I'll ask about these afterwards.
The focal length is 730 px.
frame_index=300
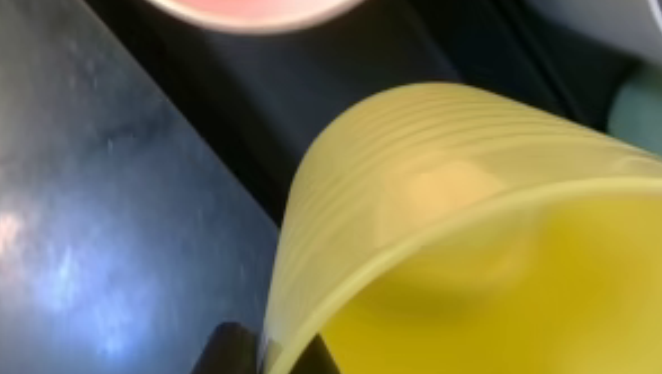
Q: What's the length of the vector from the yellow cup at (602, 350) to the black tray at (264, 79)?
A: around 0.135 meters
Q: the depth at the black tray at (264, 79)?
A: around 0.237 meters
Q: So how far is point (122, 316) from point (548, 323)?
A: around 0.145 meters
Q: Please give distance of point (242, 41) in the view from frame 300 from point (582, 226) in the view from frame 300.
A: around 0.127 meters
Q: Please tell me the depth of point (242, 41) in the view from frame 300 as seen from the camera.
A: around 0.231 meters
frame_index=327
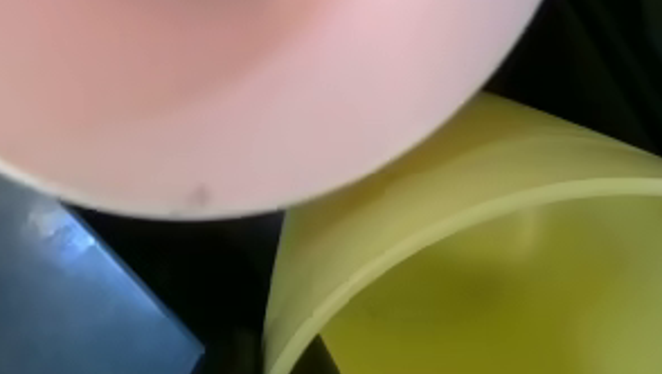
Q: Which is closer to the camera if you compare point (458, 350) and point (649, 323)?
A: point (649, 323)
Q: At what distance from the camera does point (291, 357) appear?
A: around 0.084 meters
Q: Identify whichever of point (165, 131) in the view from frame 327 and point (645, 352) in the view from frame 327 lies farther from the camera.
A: point (645, 352) in the view from frame 327
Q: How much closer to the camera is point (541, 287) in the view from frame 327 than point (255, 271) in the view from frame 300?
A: 0.093 meters
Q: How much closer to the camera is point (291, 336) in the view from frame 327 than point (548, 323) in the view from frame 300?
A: 0.067 meters
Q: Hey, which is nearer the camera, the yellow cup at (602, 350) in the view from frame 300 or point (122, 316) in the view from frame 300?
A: the yellow cup at (602, 350) in the view from frame 300
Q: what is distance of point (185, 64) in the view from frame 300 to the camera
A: around 0.228 meters
